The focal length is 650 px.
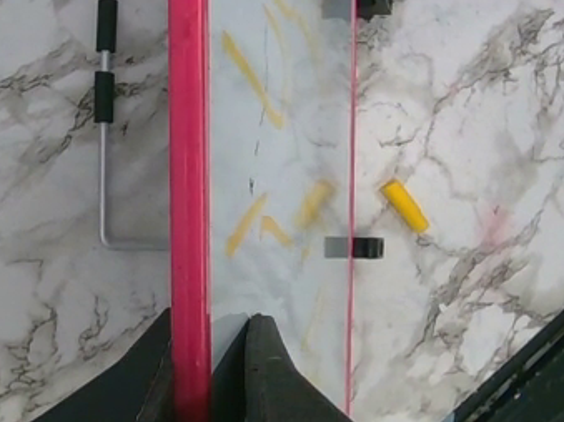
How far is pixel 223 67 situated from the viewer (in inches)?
4.73

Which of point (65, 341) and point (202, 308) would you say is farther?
point (65, 341)

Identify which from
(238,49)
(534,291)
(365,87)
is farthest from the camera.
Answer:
(534,291)

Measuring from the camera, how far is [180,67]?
4.15 inches

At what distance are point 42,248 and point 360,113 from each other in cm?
21.3

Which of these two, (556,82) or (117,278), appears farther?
(556,82)

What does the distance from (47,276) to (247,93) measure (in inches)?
9.08

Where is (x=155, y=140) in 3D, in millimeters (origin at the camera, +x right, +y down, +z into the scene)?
(-70, -39, 357)

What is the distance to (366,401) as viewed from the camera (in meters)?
0.434

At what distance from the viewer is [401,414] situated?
44.9 centimetres

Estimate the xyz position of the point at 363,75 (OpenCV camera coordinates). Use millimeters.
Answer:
(51, -85, 423)

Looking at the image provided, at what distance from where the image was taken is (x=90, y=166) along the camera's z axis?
0.340m

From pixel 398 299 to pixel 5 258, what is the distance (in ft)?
0.830

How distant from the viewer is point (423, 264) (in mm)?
452

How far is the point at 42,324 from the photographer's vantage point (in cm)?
33.0

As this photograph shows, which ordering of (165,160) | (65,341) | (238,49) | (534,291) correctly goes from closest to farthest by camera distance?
1. (238,49)
2. (65,341)
3. (165,160)
4. (534,291)

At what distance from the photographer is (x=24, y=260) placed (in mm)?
325

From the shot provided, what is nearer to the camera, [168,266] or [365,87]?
[168,266]

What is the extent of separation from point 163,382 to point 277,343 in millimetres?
28

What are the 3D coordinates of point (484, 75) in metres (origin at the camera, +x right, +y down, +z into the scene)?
(0.142, -0.095, 0.473)

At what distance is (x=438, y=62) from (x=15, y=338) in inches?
12.59

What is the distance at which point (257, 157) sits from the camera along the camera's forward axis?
0.489 feet
